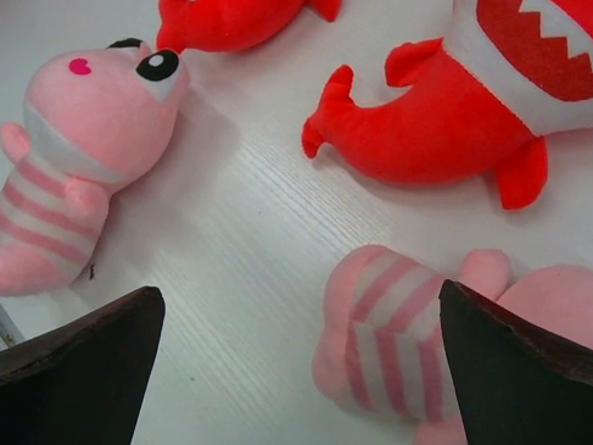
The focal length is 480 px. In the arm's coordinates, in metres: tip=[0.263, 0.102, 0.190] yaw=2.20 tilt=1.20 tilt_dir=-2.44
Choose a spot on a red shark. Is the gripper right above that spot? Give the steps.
Red shark: at (566, 37)
Spot straight below the gripper: (344, 332)
Error right in the picture ≈ 0.122 m
Error up in the picture ≈ 0.139 m
Picture right, in the arm's axes = (cos(yaw), sin(yaw)) = (cos(2.20), sin(2.20)) = (-0.589, 0.808)
Picture up, in the arm's axes = (-sin(yaw), cos(yaw)) = (-0.808, -0.589)
Move = error right * picture right + error up * picture up = 0.122 * (-0.589, 0.808) + 0.139 * (-0.808, -0.589) = (-0.184, 0.017) m
Target = tip + move = (0.263, 0.102) + (-0.184, 0.017) = (0.079, 0.119) m
Distance to move = sqrt((-0.184)^2 + 0.017^2) = 0.185 m
Lined up (within 0.02 m)? 0.185 >= 0.02, so no
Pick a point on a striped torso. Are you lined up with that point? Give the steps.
Striped torso: at (396, 360)
Spot straight below the gripper: (344, 332)
Error right in the picture ≈ 0.026 m
Error up in the picture ≈ -0.014 m
Picture right, in the arm's axes = (cos(yaw), sin(yaw)) = (cos(2.20), sin(2.20)) = (-0.589, 0.808)
Picture up, in the arm's axes = (-sin(yaw), cos(yaw)) = (-0.808, -0.589)
Move = error right * picture right + error up * picture up = 0.026 * (-0.589, 0.808) + (-0.014) * (-0.808, -0.589) = (-0.004, 0.029) m
Target = tip + move = (0.263, 0.102) + (-0.004, 0.029) = (0.259, 0.131) m
Distance to move = sqrt((-0.004)^2 + 0.029^2) = 0.029 m
Lined up (within 0.02 m)? 0.029 >= 0.02, so no
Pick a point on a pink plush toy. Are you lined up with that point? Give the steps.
Pink plush toy: at (101, 107)
Spot straight below the gripper: (344, 332)
Error right in the picture ≈ -0.143 m
Error up in the picture ≈ 0.139 m
Picture right, in the arm's axes = (cos(yaw), sin(yaw)) = (cos(2.20), sin(2.20)) = (-0.589, 0.808)
Picture up, in the arm's axes = (-sin(yaw), cos(yaw)) = (-0.808, -0.589)
Move = error right * picture right + error up * picture up = -0.143 * (-0.589, 0.808) + 0.139 * (-0.808, -0.589) = (-0.028, -0.197) m
Target = tip + move = (0.263, 0.102) + (-0.028, -0.197) = (0.235, -0.095) m
Distance to move = sqrt((-0.028)^2 + (-0.197)^2) = 0.199 m
Lined up (within 0.02 m)? 0.199 >= 0.02, so no
